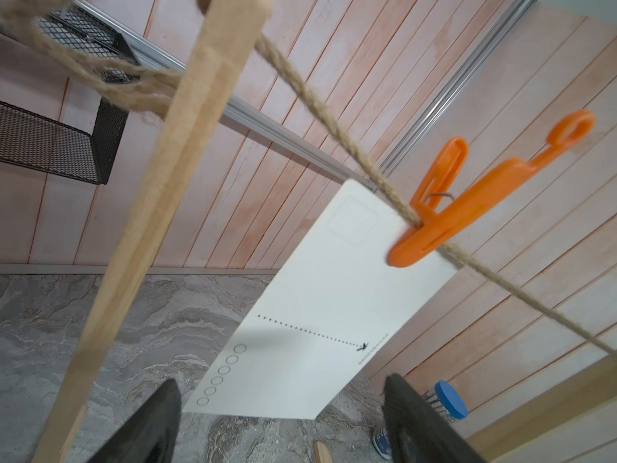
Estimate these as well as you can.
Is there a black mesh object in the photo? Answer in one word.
Yes

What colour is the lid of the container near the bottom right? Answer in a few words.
It is blue.

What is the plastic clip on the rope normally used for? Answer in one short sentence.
It is normally used to hold laundry on a clothesline.

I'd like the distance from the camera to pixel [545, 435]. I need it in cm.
28.9 cm

